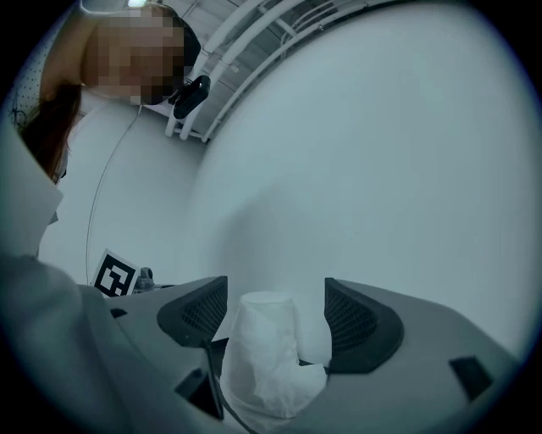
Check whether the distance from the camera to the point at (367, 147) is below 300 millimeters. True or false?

True

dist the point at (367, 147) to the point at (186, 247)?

923 millimeters

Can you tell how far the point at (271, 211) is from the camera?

242 millimeters

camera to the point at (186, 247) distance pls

710 millimeters

